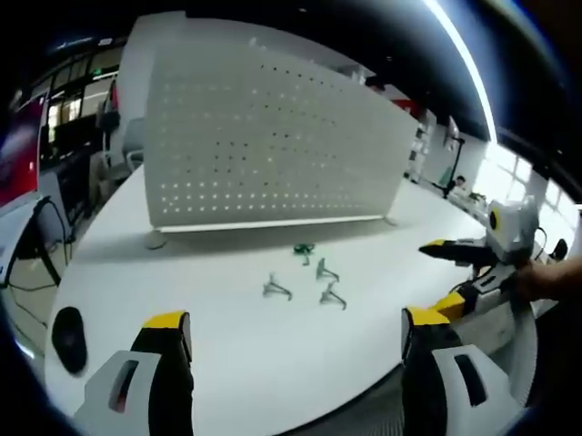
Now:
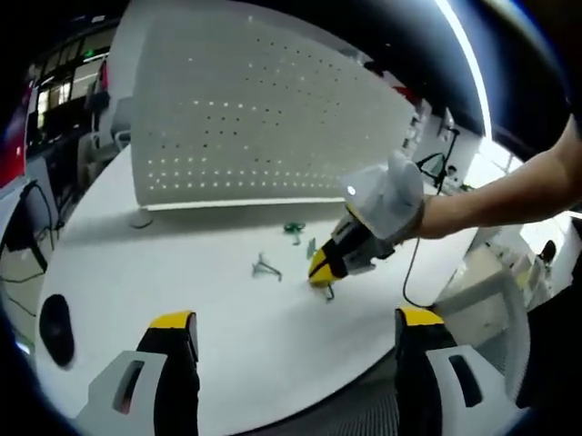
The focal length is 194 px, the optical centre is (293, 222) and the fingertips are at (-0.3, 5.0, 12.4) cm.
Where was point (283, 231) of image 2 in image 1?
[293, 252]
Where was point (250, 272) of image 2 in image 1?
[261, 292]
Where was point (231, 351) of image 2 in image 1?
[238, 364]
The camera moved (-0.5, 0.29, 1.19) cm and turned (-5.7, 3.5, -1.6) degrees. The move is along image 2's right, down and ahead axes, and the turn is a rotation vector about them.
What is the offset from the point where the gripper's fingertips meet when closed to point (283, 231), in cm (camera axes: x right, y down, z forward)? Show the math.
Match in image 1: (293, 252)
Lens distortion: small
Corrected for the turn = (293, 252) rotated by (5.7, -3.5, 1.6) degrees = (281, 232)
Disparity in x = 281 - 283 = -2 px, too small to triangulate
Estimated depth ≈ 37.0 cm
Right of the camera = (x - centre x) × depth / focal length = (283 - 293) × 37.0 / 194 = -1.9 cm
Down from the camera = (y - centre y) × depth / focal length = (231 - 222) × 37.0 / 194 = 1.7 cm
From the fingertips = (right, down, depth) - fingertips = (-1.9, 1.7, 37.0) - (-0.3, 5.0, 12.4) = (-1.6, -3.3, 24.6) cm
Between the fingers? no
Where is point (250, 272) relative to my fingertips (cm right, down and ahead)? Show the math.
Match in image 1: (261, 292)
Lens distortion: small
Corrected for the turn = (261, 292) rotated by (5.7, -3.5, 1.6) degrees = (248, 271)
Disparity in x = 248 - 250 = -2 px, too small to triangulate
Estimated depth ≈ 27.0 cm
Right of the camera ≈ -6.3 cm
Down from the camera ≈ 7.2 cm
From the fingertips = (right, down, depth) - fingertips = (-6.3, 7.2, 27.0) - (-0.3, 5.0, 12.4) = (-6.0, 2.2, 14.6) cm
Between the fingers? no
